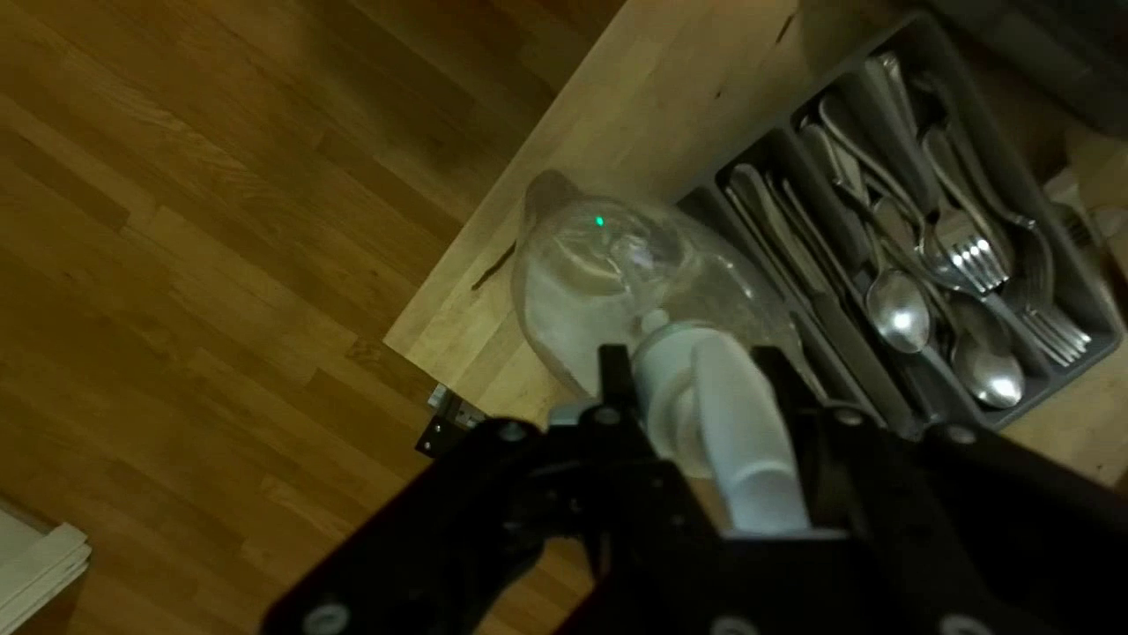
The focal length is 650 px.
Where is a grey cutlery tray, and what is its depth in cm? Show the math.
Position in the image: (773, 151)
Edge pixels: (800, 102), (1023, 413)
Apparent span = √((1023 - 800)² + (413 - 102)²) = 383 px
Actual span ≈ 30.1 cm
Distance from the camera = focal length · actual span / apparent span = 650 · 30.1 / 383 = 51.1 cm
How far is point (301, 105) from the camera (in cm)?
133.8
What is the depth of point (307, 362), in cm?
147.7
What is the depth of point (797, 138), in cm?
45.6
